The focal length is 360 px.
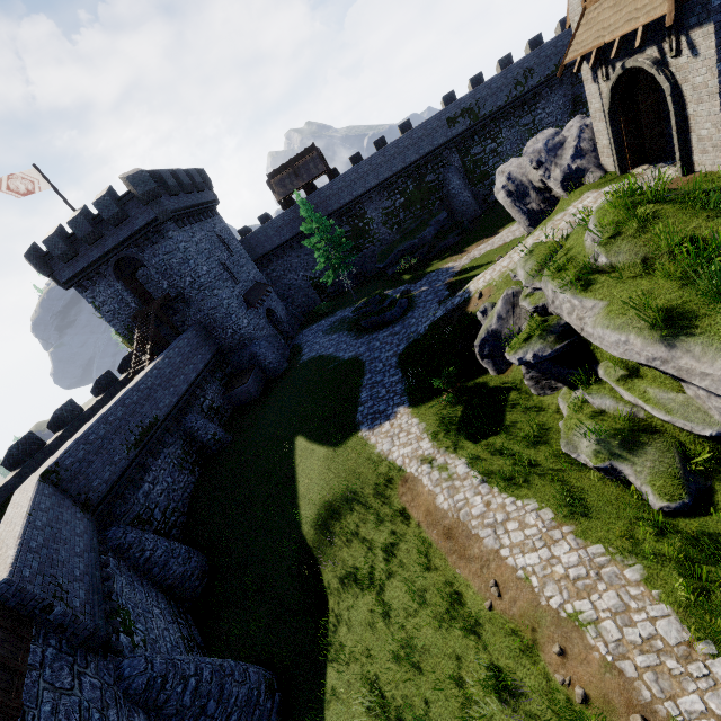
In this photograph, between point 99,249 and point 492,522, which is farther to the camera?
point 99,249

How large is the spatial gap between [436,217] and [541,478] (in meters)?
29.7

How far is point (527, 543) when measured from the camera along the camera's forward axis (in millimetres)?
9438

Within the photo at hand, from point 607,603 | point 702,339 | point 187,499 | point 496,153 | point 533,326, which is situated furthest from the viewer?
point 496,153

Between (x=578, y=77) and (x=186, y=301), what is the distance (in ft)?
132

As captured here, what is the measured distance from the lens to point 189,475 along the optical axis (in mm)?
21922

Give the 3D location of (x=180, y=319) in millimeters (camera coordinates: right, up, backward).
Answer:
(-14517, 3322, -29125)

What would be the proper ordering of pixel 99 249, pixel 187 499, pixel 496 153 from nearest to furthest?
pixel 187 499 < pixel 99 249 < pixel 496 153

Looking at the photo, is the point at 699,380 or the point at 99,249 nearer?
the point at 699,380

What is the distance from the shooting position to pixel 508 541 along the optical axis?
32.0ft

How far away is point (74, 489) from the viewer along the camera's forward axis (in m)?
15.5

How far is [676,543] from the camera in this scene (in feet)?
25.7

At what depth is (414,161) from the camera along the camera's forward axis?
117 feet

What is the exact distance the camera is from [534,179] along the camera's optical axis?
739 inches

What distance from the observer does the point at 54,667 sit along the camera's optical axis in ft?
25.8

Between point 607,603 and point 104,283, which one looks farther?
point 104,283

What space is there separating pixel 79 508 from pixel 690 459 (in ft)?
68.6

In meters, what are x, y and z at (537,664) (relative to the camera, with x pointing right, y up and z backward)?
(3.96, -6.78, -8.05)

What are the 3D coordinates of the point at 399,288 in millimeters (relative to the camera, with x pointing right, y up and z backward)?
(3332, 6133, -30906)

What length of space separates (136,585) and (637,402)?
1909 cm

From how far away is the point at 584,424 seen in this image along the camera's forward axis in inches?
416

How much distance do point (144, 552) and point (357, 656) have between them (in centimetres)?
1084

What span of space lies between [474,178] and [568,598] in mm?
38170
